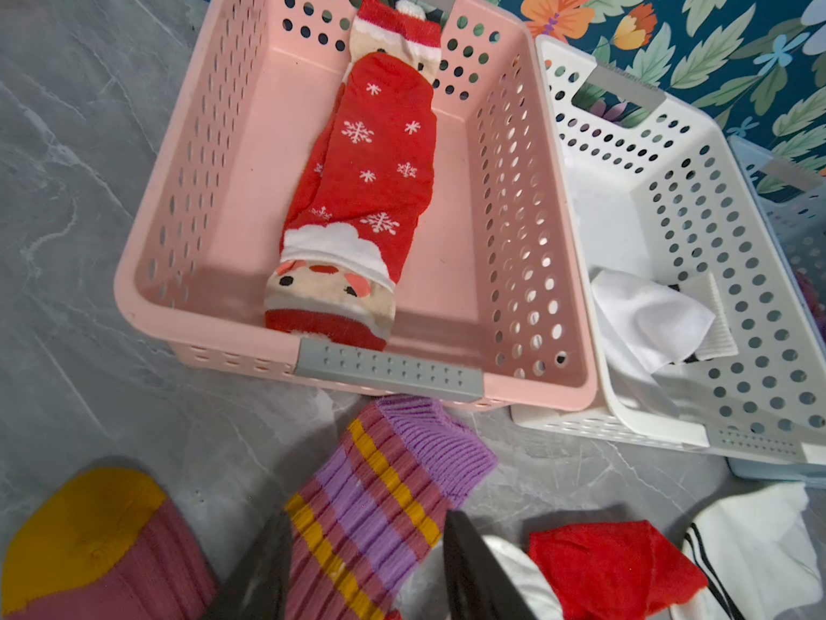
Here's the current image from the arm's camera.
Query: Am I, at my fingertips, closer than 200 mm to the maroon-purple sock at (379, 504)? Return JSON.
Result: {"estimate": true}
